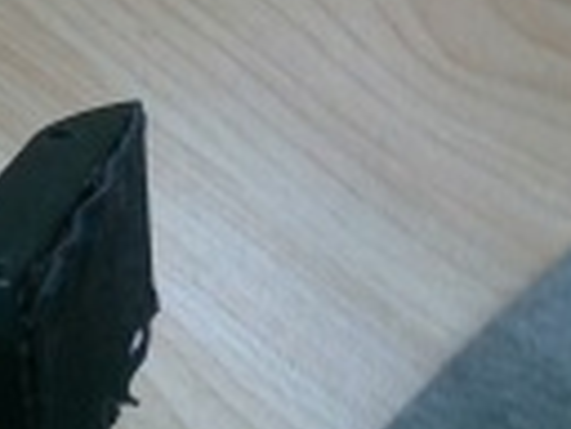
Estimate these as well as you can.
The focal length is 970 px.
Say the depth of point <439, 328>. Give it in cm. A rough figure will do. 17 centimeters
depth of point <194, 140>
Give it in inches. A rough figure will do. 7 inches
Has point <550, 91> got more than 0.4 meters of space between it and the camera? no
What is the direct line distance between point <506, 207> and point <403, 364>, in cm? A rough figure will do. 3 centimeters
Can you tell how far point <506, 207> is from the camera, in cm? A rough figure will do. 18 centimeters
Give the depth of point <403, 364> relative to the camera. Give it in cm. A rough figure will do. 17 centimeters
